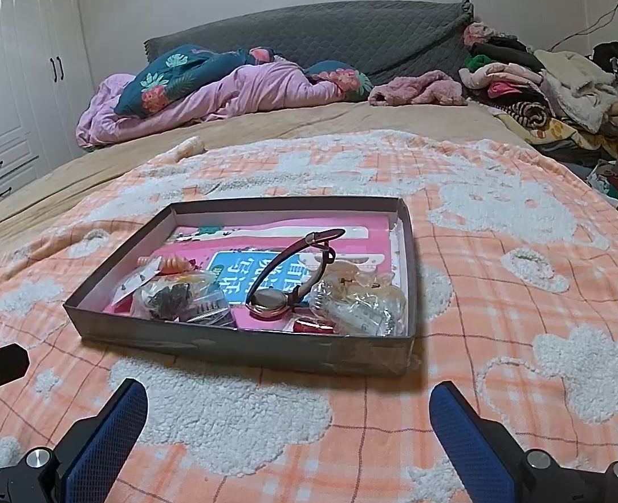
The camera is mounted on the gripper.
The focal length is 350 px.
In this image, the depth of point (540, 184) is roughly 0.5 m.
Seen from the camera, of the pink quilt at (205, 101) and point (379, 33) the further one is point (379, 33).
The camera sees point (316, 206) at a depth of 0.4 m.
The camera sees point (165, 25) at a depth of 2.1 m.
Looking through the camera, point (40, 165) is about 2.0 m away.
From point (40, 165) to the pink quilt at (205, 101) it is 1.6 m.
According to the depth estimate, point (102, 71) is 2.3 m from the camera.
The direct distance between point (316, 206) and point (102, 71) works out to 3.0 m.
